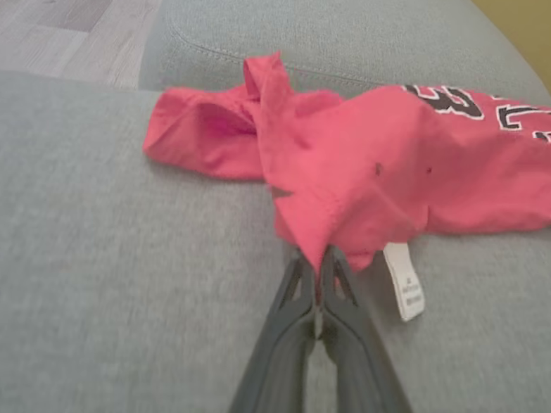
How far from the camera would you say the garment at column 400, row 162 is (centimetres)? 14
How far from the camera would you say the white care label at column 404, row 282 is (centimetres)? 13
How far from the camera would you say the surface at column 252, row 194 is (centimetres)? 18
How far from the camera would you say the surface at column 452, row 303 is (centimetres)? 15
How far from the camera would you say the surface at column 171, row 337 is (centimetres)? 12
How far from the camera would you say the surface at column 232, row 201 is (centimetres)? 17
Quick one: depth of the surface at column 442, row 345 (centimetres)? 13
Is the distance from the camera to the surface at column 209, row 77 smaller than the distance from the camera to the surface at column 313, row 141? no
